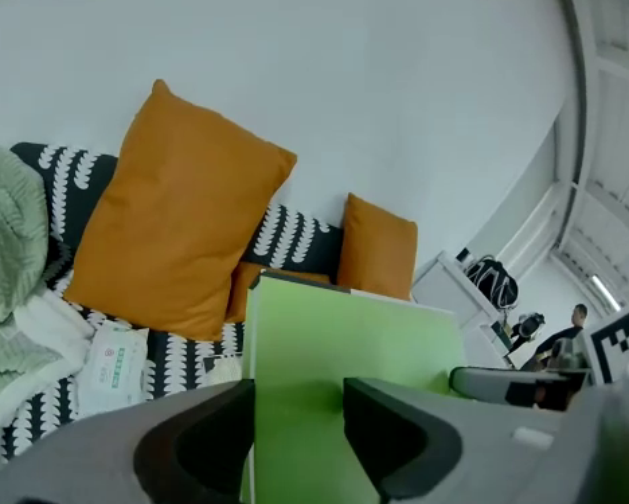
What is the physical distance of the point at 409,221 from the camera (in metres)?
0.923

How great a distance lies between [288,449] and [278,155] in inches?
20.33

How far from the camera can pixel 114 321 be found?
0.312 m

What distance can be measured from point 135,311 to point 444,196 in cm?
123.1

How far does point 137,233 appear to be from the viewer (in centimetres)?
29.7

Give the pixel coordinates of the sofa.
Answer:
(273, 245)

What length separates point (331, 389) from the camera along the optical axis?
0.343ft

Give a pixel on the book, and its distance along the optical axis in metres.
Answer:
(339, 359), 0.115 metres

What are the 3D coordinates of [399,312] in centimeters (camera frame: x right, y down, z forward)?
(7.0, 4.8, 15.5)

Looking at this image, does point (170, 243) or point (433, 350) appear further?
point (170, 243)

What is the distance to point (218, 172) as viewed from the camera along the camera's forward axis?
0.364 metres

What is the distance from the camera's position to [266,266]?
64.3 centimetres

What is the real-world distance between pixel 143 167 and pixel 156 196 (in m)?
0.065

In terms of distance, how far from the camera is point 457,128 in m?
0.706

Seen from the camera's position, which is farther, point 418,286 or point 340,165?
point 418,286

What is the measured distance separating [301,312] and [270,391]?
49 millimetres

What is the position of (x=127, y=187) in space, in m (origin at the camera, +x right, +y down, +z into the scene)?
(-0.338, -0.132, 0.285)

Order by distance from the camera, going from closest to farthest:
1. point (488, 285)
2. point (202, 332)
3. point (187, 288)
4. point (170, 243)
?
point (170, 243) < point (187, 288) < point (202, 332) < point (488, 285)

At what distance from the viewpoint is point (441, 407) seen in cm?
5.9
